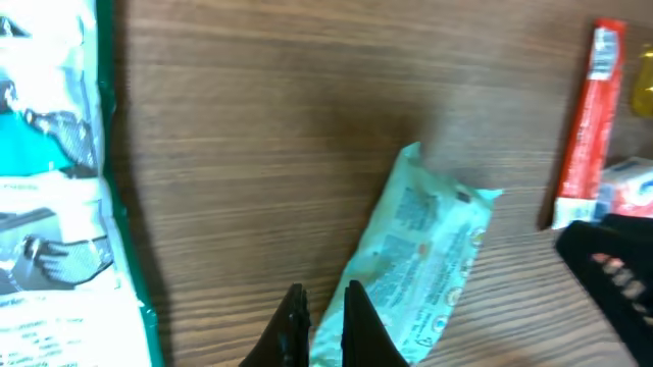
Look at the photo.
Question: How far away does the barcode located at (606, 42) sit from the point where this was shot (meters)?
Answer: 0.218

Question: How much should the hand move up or down, in its own frame, to line up with the barcode located at (606, 42) (meters)? Count down as positive.
Answer: -0.061

Question: The distance from the gripper fingertips to the wipes pack located at (413, 258) is what (meters)?
Answer: 0.092

Question: Is the barcode located at (606, 42) sitting left or right of the fingertips?
Answer: right

